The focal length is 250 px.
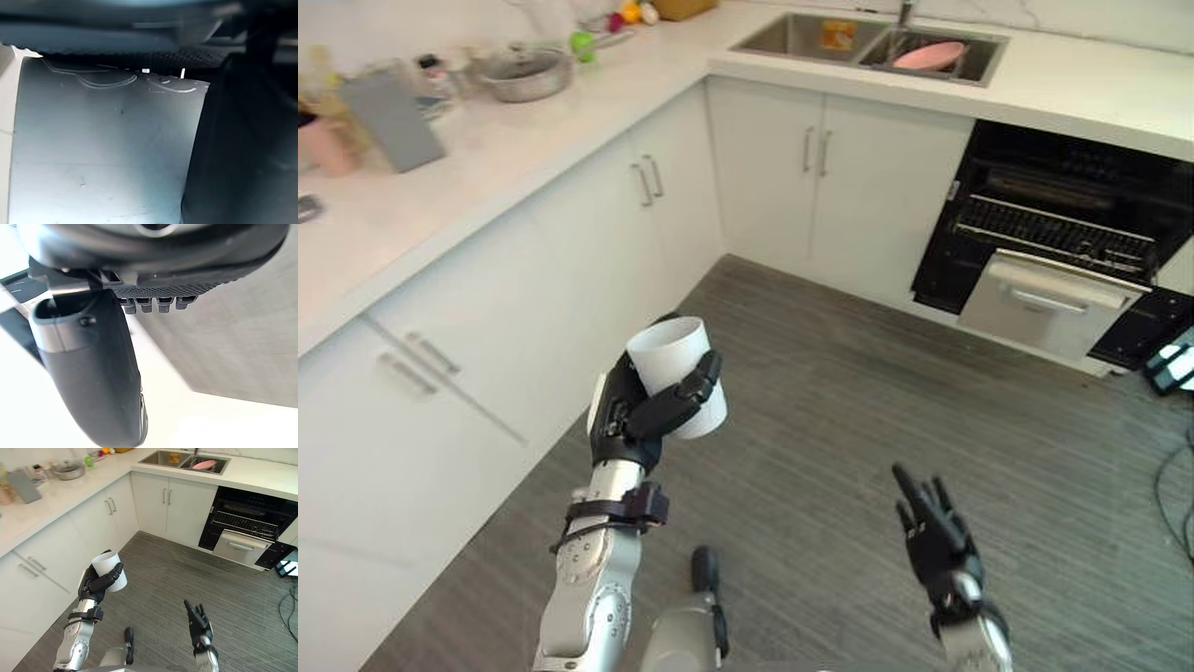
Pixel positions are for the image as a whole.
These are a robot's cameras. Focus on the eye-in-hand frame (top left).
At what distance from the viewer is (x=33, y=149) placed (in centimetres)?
6.8

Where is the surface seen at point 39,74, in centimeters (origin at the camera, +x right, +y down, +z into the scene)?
(-3.3, -1.1, 7.4)

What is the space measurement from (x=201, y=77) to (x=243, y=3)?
0.050m

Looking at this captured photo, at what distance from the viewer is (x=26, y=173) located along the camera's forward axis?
0.218ft

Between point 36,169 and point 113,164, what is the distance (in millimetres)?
22

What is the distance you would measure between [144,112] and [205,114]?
0.97 inches

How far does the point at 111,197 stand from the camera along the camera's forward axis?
72 mm

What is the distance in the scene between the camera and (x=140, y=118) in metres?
0.078

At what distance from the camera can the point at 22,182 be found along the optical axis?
6.6 cm

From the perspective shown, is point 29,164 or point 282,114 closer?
point 282,114

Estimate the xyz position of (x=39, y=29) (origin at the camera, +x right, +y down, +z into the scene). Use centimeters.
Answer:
(-2.3, -1.7, 5.3)

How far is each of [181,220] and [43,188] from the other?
4.3 cm

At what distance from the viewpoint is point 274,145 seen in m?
0.042

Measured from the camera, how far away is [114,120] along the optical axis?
7.6 cm

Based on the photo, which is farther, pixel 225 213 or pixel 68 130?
pixel 68 130

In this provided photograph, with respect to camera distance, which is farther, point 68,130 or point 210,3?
point 68,130

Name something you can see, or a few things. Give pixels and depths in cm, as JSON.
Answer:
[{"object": "cup", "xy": [101, 163], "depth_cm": 7.3}]

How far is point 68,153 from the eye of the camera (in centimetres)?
7.0
